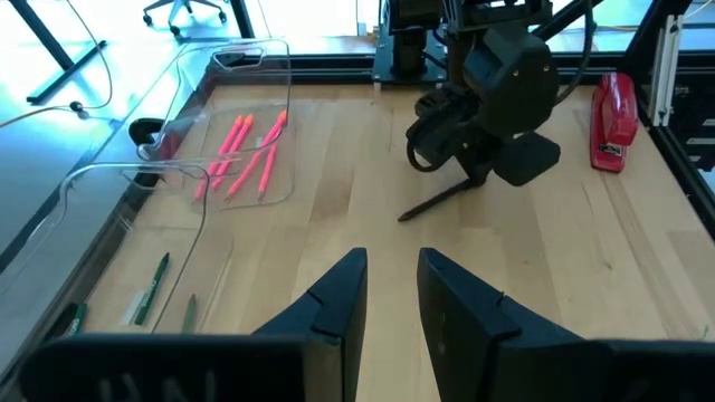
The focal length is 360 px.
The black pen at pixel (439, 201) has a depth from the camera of 0.466 m.
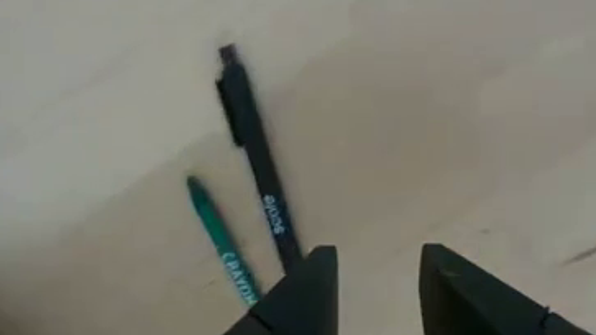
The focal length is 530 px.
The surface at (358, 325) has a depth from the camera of 0.254 m.
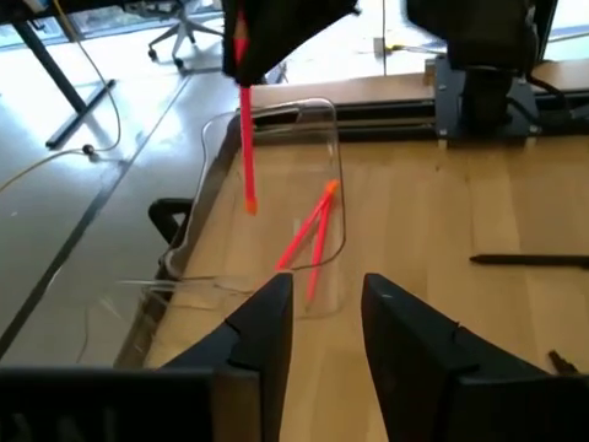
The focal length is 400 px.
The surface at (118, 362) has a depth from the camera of 0.410 m.
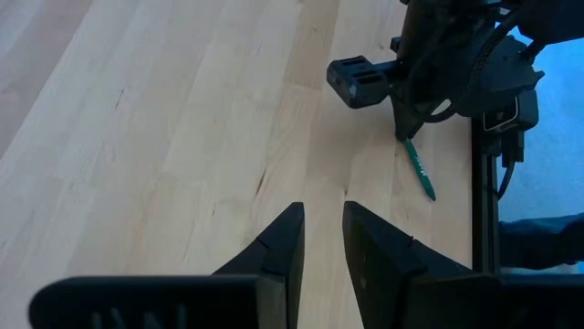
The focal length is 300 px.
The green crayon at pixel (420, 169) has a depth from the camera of 0.328 m.
